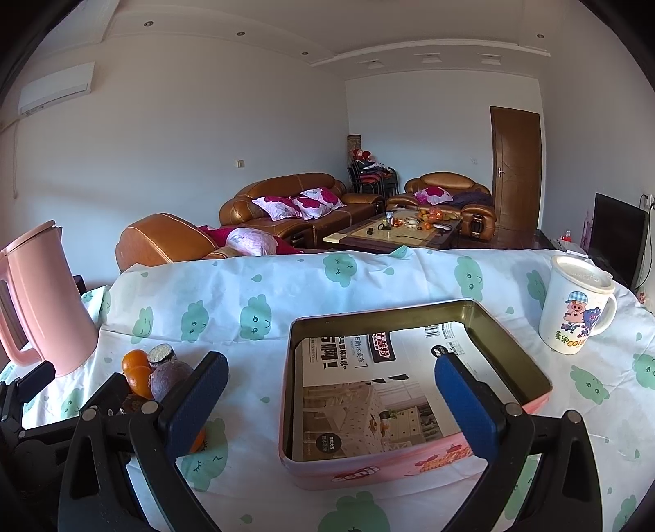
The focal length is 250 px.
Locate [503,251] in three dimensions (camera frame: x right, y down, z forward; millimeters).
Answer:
(272, -48, 326)

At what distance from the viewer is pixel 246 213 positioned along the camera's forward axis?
92.03 inches

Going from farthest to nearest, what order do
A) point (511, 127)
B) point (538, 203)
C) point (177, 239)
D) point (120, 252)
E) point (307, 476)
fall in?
1. point (538, 203)
2. point (511, 127)
3. point (120, 252)
4. point (177, 239)
5. point (307, 476)

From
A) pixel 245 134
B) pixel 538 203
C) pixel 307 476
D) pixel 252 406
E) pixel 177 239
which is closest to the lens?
pixel 307 476

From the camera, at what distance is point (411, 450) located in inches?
4.41

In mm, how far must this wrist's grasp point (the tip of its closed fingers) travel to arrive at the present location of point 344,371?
115

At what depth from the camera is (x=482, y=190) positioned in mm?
3087

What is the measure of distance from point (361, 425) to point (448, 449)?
0.254 feet

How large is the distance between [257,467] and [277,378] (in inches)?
3.82

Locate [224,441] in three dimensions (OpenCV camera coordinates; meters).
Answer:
(-0.087, 0.130, 0.162)

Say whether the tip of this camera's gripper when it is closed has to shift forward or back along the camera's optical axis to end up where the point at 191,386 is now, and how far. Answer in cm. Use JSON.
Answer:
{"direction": "back", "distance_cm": 5.5}

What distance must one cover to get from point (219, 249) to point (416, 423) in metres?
1.187

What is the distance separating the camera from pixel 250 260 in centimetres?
34.5

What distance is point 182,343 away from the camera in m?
0.275

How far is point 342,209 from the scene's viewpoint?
303.1cm

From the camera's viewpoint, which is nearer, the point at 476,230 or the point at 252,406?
the point at 252,406

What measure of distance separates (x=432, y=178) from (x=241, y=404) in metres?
4.072

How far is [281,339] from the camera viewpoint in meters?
0.281

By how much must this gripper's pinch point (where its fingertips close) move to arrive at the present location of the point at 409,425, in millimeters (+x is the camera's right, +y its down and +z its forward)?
(61, 77, 40)

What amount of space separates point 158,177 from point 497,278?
2551 mm

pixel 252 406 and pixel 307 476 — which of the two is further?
pixel 252 406

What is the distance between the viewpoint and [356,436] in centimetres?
16.7

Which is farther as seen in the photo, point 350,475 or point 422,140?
point 422,140

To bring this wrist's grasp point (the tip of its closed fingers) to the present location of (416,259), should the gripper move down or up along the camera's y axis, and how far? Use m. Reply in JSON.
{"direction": "up", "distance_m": 0.067}

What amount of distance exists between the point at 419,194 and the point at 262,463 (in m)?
3.702

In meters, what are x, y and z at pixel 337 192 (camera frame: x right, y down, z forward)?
(0.106, -1.330, 3.569)

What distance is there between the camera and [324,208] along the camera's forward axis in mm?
2776
